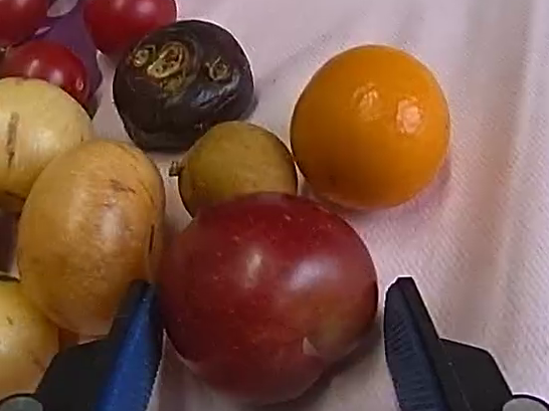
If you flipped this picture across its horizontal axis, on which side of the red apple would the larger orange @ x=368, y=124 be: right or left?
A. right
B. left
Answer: A. right
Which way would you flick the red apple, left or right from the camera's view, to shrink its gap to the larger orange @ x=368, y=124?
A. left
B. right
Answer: B. right
